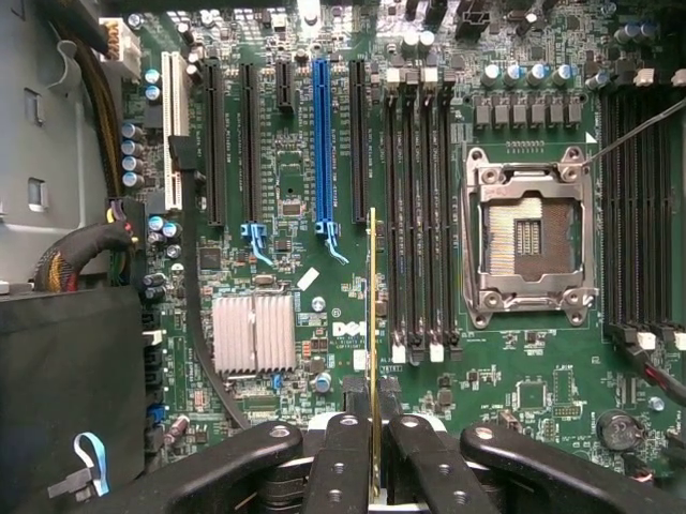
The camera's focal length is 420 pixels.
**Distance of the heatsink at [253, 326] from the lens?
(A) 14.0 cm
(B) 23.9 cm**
B

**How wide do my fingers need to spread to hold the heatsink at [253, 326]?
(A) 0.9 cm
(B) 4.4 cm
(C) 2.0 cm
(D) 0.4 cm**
B

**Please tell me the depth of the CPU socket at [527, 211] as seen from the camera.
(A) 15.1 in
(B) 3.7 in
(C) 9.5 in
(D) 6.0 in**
C

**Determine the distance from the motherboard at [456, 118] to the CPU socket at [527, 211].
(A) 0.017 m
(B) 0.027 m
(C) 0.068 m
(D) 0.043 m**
C

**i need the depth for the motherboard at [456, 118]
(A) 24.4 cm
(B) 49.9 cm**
A

